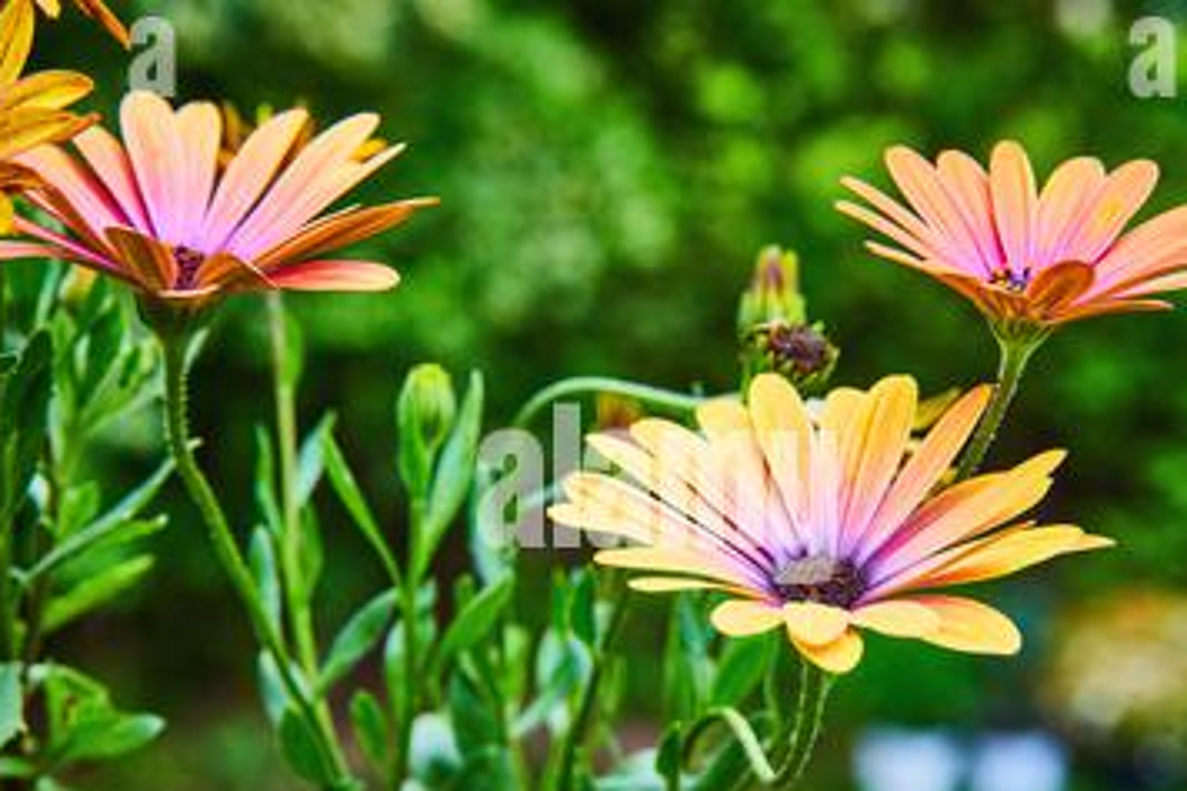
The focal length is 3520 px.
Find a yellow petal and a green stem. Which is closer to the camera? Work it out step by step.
Yellow petal: pixel (1008, 555), depth ≈ 37.6 cm
Green stem: pixel (228, 542), depth ≈ 43.4 cm
Depths: 37.6 < 43.4
Closer: yellow petal
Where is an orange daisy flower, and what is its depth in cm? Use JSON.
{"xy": [818, 515], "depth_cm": 40.0}
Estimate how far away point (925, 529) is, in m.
0.395
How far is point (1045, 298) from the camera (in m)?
0.395
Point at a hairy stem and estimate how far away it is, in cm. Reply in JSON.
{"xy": [605, 388], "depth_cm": 45.9}
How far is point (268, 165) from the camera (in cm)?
41.9
